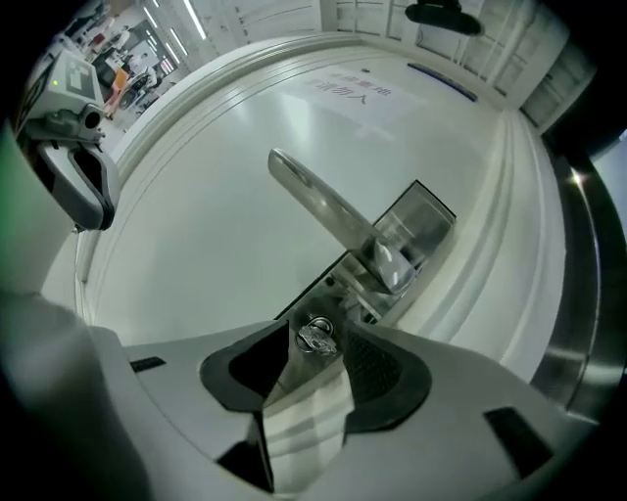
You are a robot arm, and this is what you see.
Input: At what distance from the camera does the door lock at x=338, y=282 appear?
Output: From the viewpoint of this photo, the door lock at x=338, y=282 is 13.7 centimeters away.
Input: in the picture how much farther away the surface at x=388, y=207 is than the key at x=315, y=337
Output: Relative to the key at x=315, y=337, the surface at x=388, y=207 is further back by 2.5 centimeters.
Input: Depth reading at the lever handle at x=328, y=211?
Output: By my estimate, the lever handle at x=328, y=211 is 8.9 centimeters from the camera.
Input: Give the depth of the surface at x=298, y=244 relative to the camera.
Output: From where the picture was taken, the surface at x=298, y=244 is about 15.6 centimeters away.
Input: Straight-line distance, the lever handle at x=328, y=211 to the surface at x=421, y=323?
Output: From the lever handle at x=328, y=211 to the surface at x=421, y=323 it is 12.3 centimeters.
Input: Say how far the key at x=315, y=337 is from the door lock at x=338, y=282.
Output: Taking depth into account, the key at x=315, y=337 and the door lock at x=338, y=282 are 5.6 centimeters apart.
